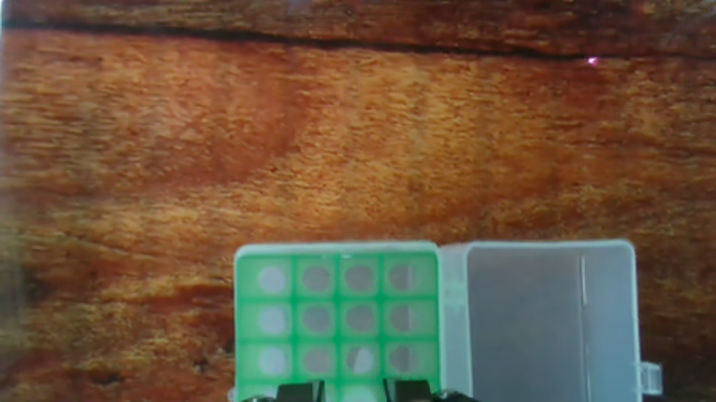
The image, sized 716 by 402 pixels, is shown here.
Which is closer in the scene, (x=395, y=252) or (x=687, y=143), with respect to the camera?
(x=395, y=252)

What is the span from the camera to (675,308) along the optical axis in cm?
41.4

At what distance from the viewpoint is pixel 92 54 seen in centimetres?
42.8

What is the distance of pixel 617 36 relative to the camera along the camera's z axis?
420mm

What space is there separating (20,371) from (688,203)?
0.41 m

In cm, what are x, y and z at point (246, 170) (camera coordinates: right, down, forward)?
(-6.7, -1.8, 42.3)

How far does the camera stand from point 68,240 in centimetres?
42.5

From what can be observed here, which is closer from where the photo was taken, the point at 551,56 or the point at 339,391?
the point at 339,391

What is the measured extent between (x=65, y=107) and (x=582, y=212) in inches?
12.52

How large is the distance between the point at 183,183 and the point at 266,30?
10.6 centimetres

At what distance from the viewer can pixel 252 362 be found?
0.945 ft

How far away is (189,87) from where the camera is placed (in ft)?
1.40

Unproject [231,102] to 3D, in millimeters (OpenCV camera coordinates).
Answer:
(-77, -60, 425)

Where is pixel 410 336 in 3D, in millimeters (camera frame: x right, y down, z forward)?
(21, 55, 284)

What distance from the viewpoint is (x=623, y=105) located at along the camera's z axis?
418 mm

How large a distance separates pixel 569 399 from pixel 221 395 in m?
0.20

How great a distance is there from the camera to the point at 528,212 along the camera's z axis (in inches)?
16.46

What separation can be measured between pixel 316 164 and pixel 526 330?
0.16 meters

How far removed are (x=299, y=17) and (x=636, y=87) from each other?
0.680 ft

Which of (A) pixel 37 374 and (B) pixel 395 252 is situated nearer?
(B) pixel 395 252

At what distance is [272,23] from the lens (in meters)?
0.42
